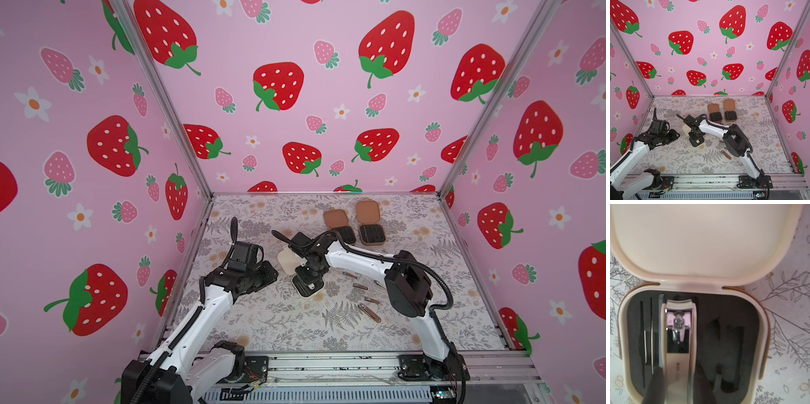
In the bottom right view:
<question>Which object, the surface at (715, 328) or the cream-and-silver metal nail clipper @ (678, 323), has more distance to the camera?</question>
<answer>The surface at (715, 328), I'd say.</answer>
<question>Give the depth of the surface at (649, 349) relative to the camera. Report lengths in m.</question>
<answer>I'd estimate 0.115 meters.</answer>
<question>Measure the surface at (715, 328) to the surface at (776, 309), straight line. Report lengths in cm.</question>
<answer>Estimated: 4.9 centimeters.</answer>
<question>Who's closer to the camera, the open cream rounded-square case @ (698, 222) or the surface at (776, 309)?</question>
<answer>The open cream rounded-square case @ (698, 222) is closer.</answer>
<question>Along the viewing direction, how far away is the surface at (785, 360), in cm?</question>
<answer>Looks like 14.1 centimeters.</answer>
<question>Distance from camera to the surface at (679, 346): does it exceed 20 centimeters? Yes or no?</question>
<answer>No</answer>
